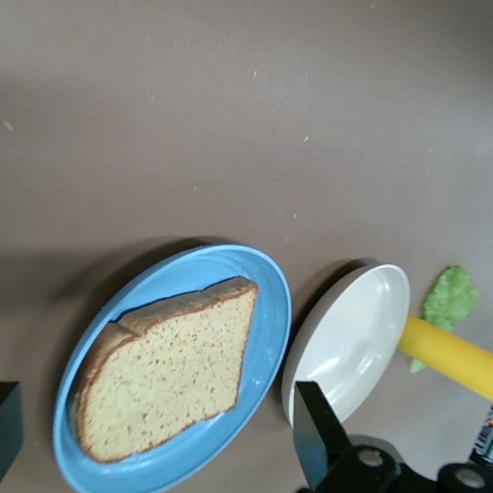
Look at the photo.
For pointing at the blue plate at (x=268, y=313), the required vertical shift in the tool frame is down.
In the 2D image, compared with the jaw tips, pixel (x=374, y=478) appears lower.
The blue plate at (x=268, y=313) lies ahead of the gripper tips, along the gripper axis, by 209 mm.
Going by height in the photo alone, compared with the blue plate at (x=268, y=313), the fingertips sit lower.
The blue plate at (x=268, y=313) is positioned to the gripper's right.
